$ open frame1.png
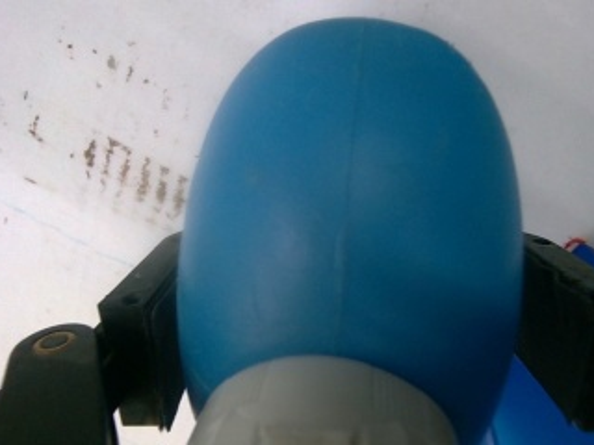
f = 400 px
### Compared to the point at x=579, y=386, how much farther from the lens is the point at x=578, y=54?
104 millimetres.

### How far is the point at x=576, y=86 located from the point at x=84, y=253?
296 millimetres.

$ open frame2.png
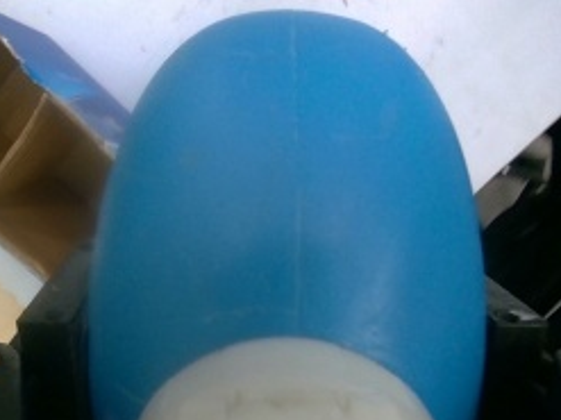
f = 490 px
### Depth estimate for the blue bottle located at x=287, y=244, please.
67 millimetres.

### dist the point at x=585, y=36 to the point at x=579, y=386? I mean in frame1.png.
169 millimetres.

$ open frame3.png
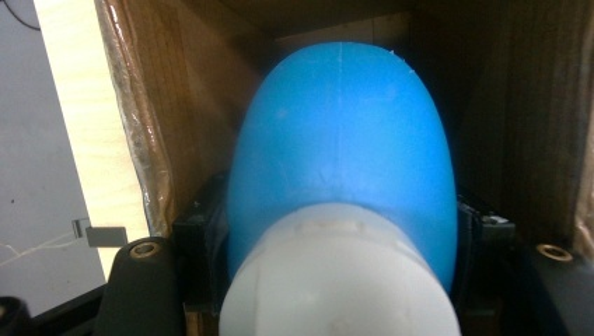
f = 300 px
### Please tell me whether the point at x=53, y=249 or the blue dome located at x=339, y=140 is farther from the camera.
The point at x=53, y=249.

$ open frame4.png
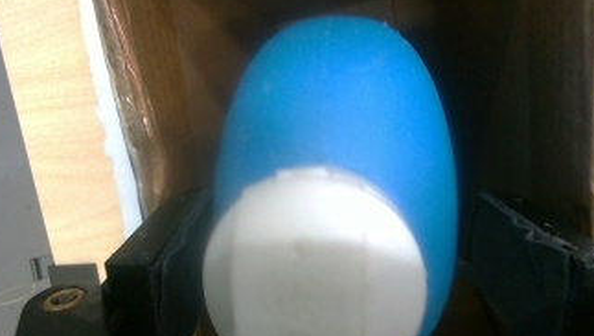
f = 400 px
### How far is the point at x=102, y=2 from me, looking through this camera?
84 millimetres.

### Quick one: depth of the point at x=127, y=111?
88 millimetres.

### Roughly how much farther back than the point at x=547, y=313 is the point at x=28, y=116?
231 millimetres.

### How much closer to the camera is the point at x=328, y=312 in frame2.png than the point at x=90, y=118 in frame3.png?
206 millimetres.

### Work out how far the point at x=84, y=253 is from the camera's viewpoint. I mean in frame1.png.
269 millimetres.

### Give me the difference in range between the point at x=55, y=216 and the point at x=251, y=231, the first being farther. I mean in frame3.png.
951 millimetres.

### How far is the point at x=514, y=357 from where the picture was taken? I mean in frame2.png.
80 millimetres.

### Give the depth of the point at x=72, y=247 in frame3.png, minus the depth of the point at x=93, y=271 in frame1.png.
763 millimetres.

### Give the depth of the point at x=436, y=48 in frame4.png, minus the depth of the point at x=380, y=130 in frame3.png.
158 millimetres.

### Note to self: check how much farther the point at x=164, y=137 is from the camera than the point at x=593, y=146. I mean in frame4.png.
21 millimetres.

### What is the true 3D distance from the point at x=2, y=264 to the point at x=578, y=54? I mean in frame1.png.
364 millimetres.

